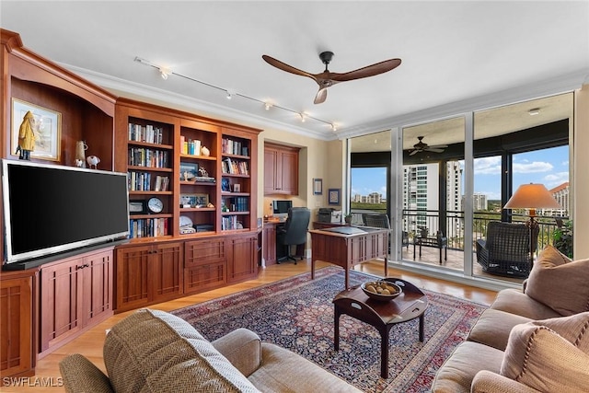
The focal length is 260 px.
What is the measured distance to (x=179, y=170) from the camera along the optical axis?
3594 mm

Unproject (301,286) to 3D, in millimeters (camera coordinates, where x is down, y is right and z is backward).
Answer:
(1278, 98, -3740)

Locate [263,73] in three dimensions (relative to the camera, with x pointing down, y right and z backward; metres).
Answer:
(-1.42, -0.36, -3.04)

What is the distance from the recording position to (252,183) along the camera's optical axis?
430 cm

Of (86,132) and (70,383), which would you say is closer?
(70,383)

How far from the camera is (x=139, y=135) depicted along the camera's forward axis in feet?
10.7

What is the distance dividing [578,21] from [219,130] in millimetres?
3811

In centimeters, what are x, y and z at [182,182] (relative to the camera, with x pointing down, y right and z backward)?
(-19, -150, -354)

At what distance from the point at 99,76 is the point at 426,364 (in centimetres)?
436

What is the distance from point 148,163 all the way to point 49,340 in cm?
199

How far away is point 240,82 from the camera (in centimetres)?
329

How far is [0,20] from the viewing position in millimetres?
2121

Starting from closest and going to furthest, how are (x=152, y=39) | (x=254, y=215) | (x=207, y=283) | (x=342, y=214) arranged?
(x=152, y=39) → (x=207, y=283) → (x=254, y=215) → (x=342, y=214)

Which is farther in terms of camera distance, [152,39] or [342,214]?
[342,214]

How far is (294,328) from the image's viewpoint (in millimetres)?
2582

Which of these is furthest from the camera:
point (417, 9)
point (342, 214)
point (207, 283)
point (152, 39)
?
point (342, 214)

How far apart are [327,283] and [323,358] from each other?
1.82 metres

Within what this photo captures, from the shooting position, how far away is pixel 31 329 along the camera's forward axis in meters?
1.94

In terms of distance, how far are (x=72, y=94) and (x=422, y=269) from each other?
5194 mm

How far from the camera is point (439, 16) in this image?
6.81 feet

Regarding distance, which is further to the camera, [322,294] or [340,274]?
[340,274]

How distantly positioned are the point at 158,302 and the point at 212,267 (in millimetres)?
749

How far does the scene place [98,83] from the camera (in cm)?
311
